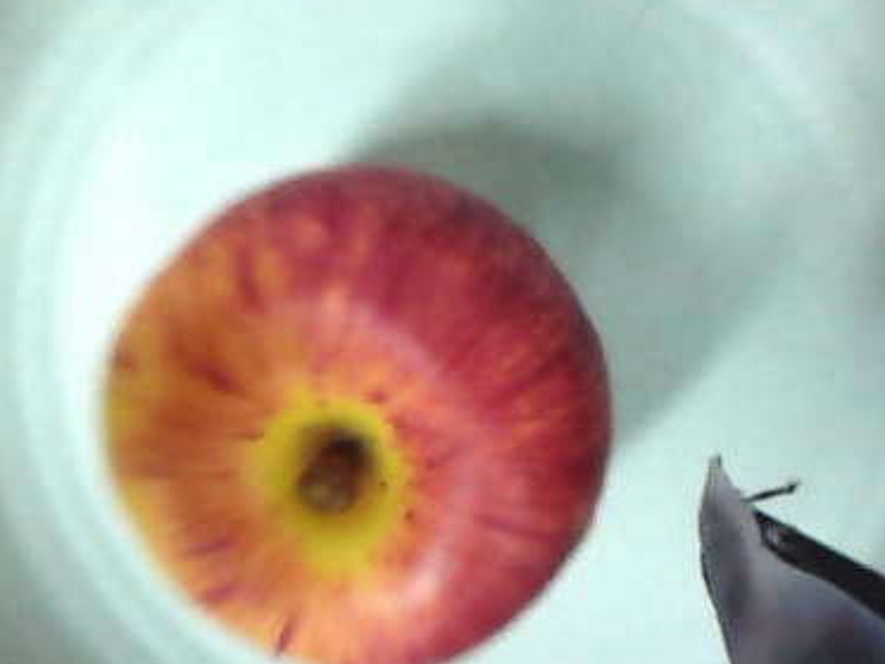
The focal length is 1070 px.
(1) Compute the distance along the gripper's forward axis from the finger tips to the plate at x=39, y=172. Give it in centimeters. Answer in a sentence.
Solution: The gripper's remaining advance to be level with the plate at x=39, y=172 is 8.4 cm.
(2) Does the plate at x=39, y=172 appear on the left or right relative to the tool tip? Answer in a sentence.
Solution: Compared with the jaws, the plate at x=39, y=172 is off to the left.
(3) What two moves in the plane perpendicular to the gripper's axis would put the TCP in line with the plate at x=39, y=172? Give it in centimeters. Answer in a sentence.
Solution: It's 5.7 cm to the left and 2.4 cm up in the gripper's frame.
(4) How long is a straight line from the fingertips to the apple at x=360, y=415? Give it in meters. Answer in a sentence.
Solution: The separation between the fingertips and the apple at x=360, y=415 measures 0.014 m.
